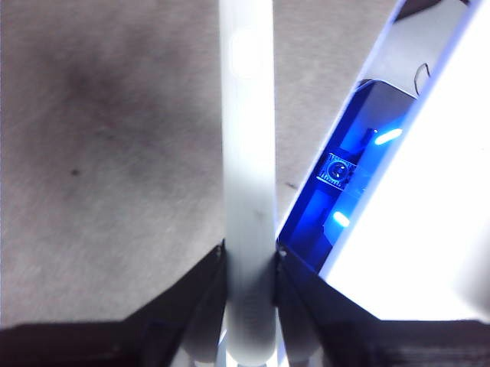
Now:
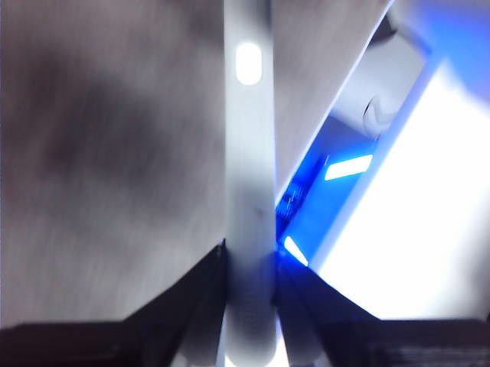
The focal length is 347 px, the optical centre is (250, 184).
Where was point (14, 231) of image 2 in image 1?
[114, 156]
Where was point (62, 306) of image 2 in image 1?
[154, 219]
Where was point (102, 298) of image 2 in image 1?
[186, 212]
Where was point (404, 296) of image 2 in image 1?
[462, 211]
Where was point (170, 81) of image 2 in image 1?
hidden
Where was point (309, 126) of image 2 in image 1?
[362, 52]
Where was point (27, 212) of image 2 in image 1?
[123, 140]
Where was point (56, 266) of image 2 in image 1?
[148, 185]
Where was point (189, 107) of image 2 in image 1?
hidden
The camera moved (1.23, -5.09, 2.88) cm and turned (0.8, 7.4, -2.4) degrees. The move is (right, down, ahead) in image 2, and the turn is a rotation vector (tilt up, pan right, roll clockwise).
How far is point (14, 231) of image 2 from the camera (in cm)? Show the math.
Same point in image 1: (114, 156)
Lens distortion: small
Without the rotation = (114, 156) rotated by (-0.8, -7.4, 2.4) degrees = (61, 152)
Shift in y = 152 − 231 = -79 px
Pixels from centre = 152 − 184 = -32 px
Depth = (focal length × move down − pixels from centre × move ahead) ÷ shift = (347 × (-5.09) − (-32) × 2.88) ÷ (-79) = (-1766.23 − (-92.16)) ÷ (-79) = -1674.07 ÷ (-79) = 21.2 cm
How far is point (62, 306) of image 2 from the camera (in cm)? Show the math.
Same point in image 1: (154, 219)
Lens distortion: small
Without the rotation = (154, 219) rotated by (-0.8, -7.4, 2.4) degrees = (102, 220)
Shift in y = 220 − 306 = -86 px
Pixels from centre = 220 − 184 = 36 px
Depth = (focal length × move down − pixels from centre × move ahead) ÷ shift = (347 × (-5.09) − 36 × 2.88) ÷ (-86) = (-1766.23 − 103.68) ÷ (-86) = -1869.91 ÷ (-86) = 21.7 cm
